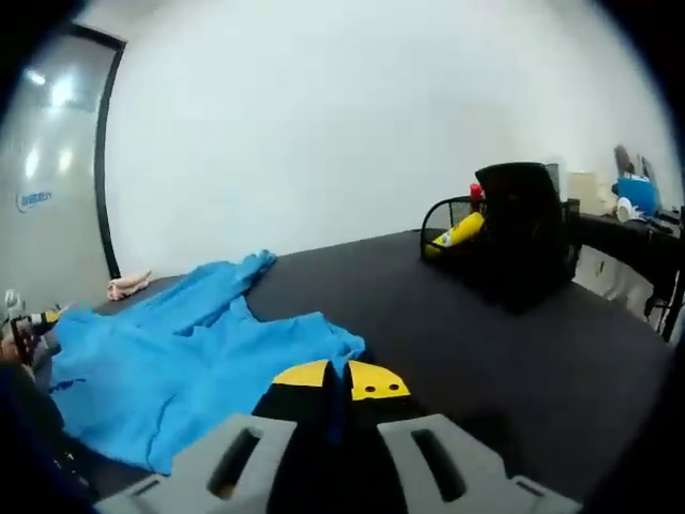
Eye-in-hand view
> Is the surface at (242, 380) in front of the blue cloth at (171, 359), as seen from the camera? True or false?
True
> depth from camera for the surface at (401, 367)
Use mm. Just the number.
151
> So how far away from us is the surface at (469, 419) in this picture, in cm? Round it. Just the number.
9
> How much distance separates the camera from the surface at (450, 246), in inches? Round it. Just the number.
12
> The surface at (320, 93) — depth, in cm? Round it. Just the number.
53
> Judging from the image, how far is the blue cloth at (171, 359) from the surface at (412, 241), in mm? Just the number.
499
